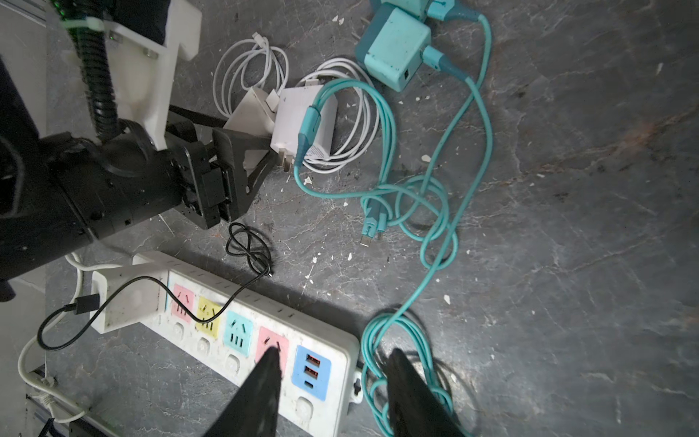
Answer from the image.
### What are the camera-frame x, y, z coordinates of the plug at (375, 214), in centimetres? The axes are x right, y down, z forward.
(3.3, -0.3, 19.8)

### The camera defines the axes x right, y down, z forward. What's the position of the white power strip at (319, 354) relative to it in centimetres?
(-1.3, 10.6, 20.3)

